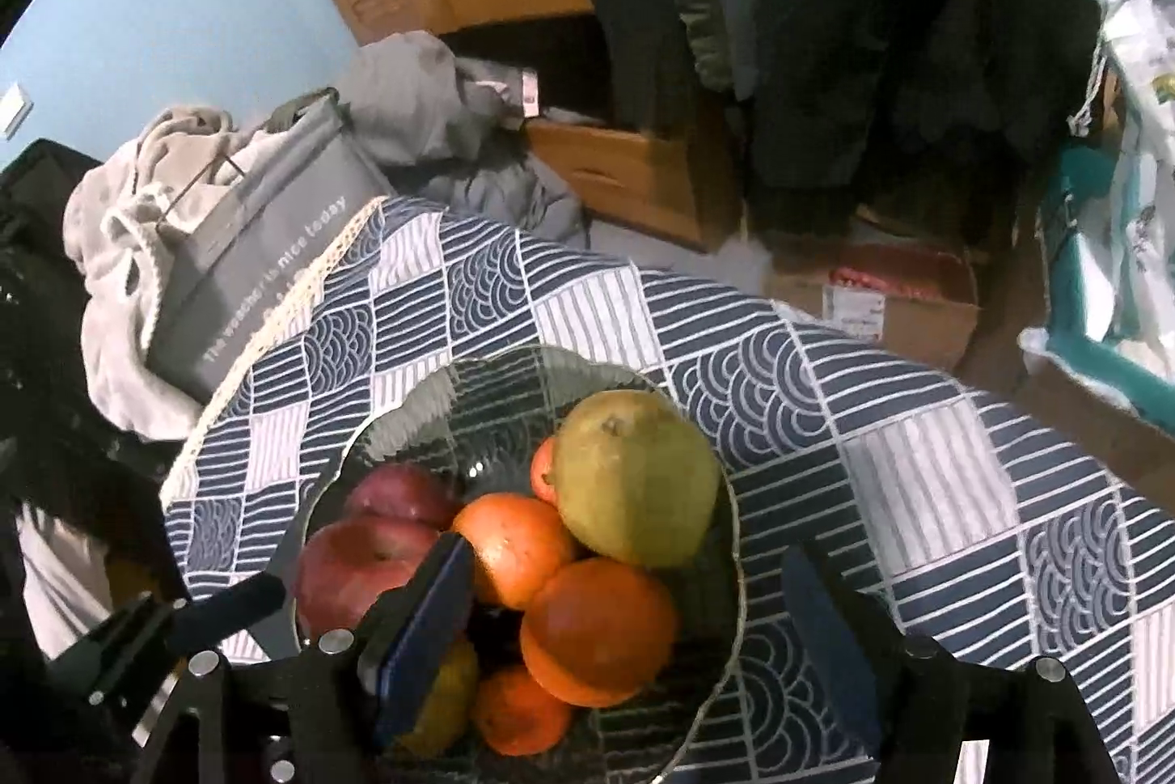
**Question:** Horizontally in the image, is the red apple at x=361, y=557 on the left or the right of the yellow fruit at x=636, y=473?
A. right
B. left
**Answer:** B. left

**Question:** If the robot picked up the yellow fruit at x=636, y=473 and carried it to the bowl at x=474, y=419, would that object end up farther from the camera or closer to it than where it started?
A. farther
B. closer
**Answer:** A. farther

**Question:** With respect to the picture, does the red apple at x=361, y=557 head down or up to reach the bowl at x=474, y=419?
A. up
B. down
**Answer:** A. up

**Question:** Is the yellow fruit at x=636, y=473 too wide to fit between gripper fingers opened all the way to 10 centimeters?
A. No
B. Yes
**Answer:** A. No

